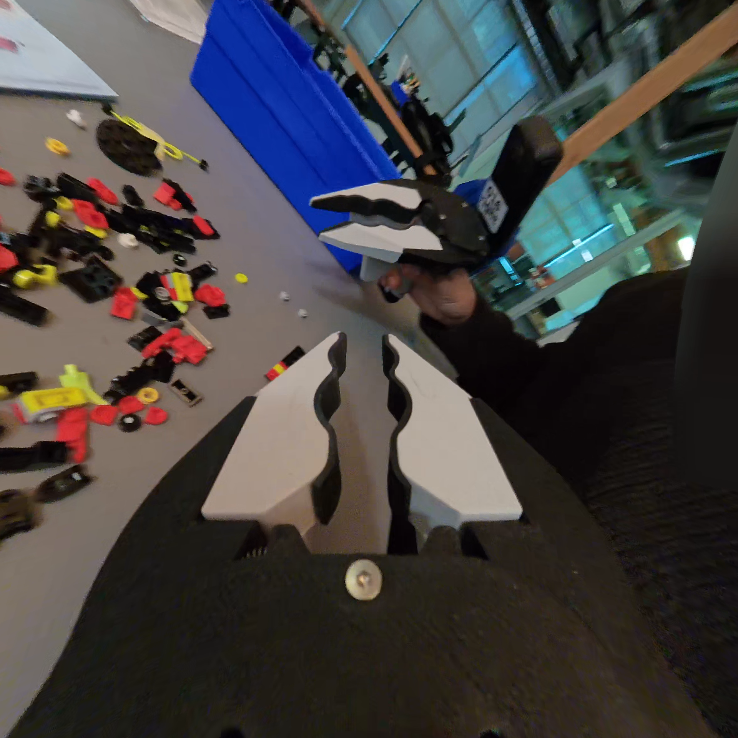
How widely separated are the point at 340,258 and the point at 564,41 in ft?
17.959

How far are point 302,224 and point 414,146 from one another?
1.408m

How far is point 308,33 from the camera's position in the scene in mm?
3565

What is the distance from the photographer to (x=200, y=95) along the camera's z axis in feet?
1.128

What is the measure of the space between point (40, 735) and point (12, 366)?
0.132m

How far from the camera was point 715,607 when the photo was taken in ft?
0.447

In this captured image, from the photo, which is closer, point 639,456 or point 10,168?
point 10,168

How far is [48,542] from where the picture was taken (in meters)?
0.104

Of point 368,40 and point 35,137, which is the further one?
point 368,40

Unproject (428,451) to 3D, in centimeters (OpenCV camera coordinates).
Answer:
(1.5, 2.1, 7.8)

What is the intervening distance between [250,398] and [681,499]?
223 millimetres

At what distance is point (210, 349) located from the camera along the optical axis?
0.184 metres

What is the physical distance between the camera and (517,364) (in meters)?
0.395

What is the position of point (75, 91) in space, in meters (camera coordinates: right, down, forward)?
(-0.193, -0.183, 0.204)

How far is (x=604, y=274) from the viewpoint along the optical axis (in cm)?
416.6

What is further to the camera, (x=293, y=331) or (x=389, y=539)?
(x=293, y=331)

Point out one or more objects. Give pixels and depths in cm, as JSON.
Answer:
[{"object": "small grey stud", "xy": [303, 313], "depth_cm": 27.6}]

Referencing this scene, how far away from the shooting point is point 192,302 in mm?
196
